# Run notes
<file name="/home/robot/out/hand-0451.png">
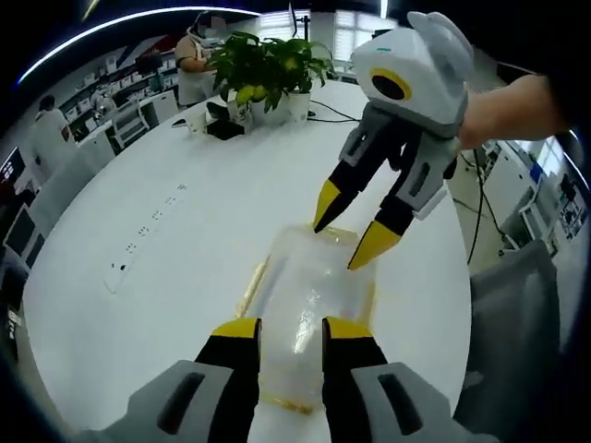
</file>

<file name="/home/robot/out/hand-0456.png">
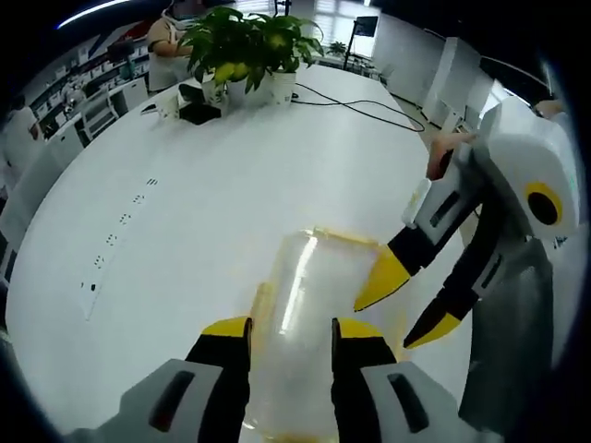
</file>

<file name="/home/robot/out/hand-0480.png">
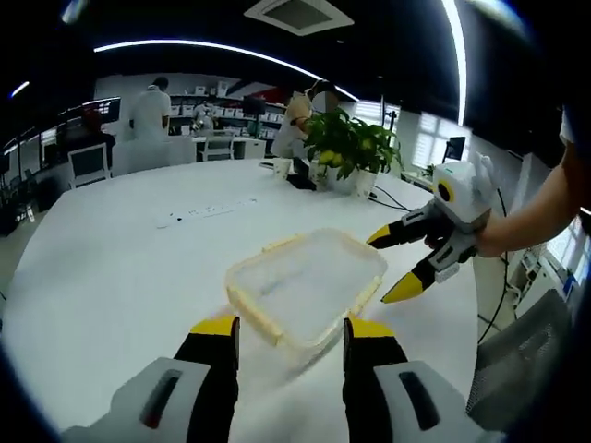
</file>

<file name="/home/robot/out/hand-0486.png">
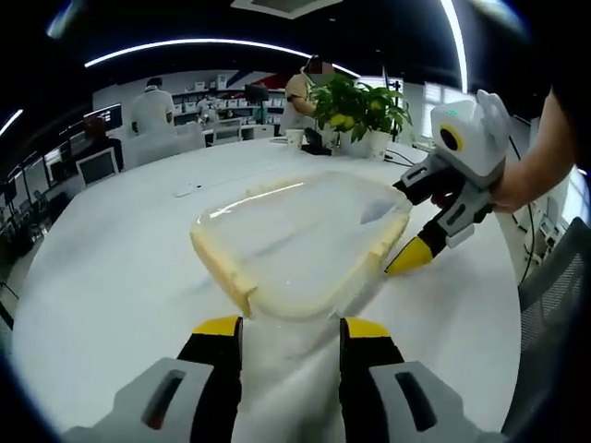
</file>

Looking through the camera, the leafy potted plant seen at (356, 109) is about 54.8 cm away.
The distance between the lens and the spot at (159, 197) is 33.8 cm.
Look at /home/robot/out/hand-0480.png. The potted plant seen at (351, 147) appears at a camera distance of 60.3 cm.
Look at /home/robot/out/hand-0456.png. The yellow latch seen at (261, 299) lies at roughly 19.8 cm from the camera.
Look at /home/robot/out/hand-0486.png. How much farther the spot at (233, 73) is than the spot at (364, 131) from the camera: 358.7 cm.
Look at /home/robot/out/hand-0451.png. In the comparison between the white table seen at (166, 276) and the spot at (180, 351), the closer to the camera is the spot at (180, 351).
